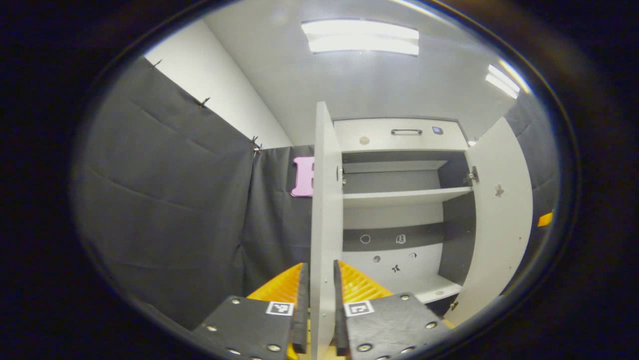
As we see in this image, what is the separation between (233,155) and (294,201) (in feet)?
2.415

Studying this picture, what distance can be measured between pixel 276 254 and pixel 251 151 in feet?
3.070

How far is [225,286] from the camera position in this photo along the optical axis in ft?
2.307

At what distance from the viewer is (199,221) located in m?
0.800

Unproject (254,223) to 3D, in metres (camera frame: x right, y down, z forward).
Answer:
(-0.406, 0.293, 0.915)

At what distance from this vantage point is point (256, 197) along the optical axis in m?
0.990

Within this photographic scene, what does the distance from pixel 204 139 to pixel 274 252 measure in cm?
104.6

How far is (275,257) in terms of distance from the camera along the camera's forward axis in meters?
0.805

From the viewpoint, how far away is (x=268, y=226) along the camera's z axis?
2.937ft

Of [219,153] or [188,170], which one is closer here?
[188,170]

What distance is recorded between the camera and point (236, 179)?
1085mm

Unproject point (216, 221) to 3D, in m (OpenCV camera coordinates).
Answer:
(-0.722, 0.312, 0.926)

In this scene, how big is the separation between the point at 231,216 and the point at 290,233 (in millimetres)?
427

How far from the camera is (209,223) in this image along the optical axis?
0.870 metres

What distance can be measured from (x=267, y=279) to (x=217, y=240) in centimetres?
44.4

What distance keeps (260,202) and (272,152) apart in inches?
18.72

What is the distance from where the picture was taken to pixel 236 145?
1285 mm

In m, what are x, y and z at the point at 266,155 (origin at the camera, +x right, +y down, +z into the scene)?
(-0.415, -0.241, 1.195)

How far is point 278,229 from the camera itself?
0.885 meters
